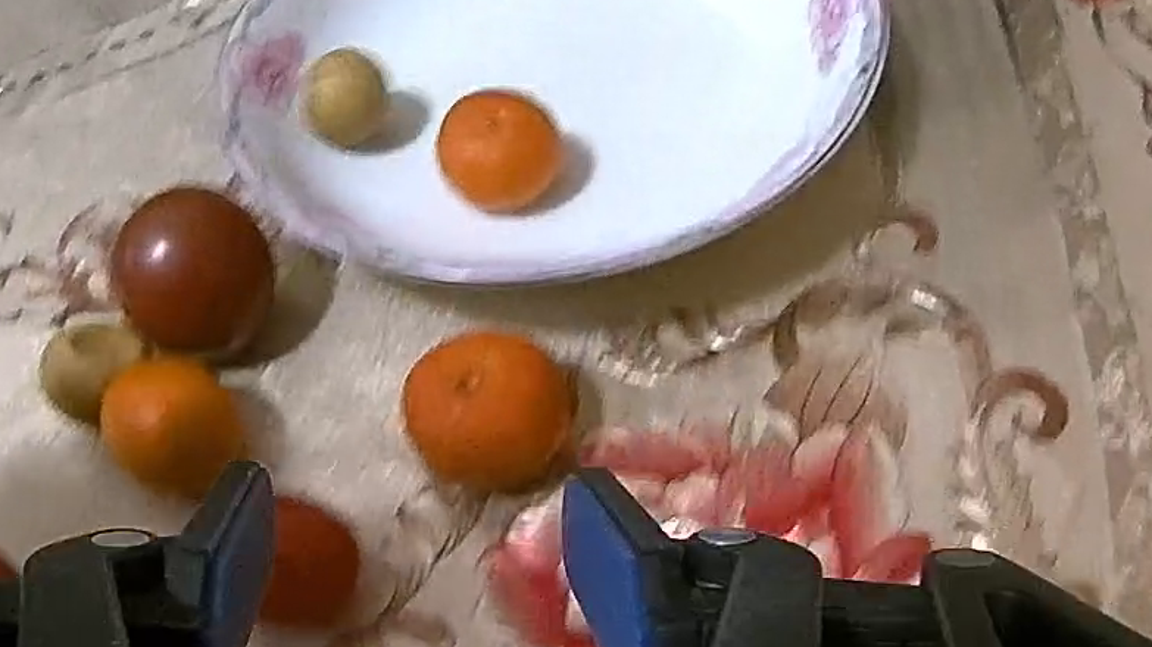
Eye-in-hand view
<question>What width must the gripper clear to close on the orange at <486, 400>?</question>
<answer>0.035 m.</answer>
<question>Report the depth value at the tan round fruit at <86, 355>.</question>
<answer>0.250 m.</answer>
